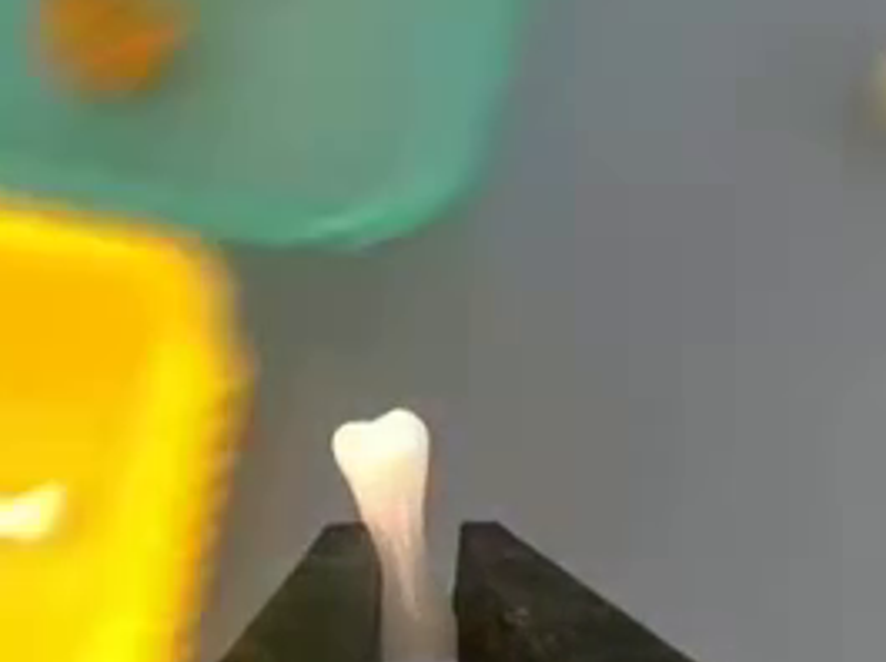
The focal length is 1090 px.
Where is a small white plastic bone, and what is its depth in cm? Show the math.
Position in the image: (379, 446)
Endpoints: (376, 421), (437, 657)
Size in pixels = sqrt((437 - 376)^2 + (657 - 421)^2) = 244 px
True size: about 2.4 cm
Distance from the camera = focal length * true size / size in pixels = 1090 * 2.4 / 244 = 10.7 cm
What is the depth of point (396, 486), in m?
0.108
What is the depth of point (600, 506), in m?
0.183
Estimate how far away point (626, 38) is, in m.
0.179
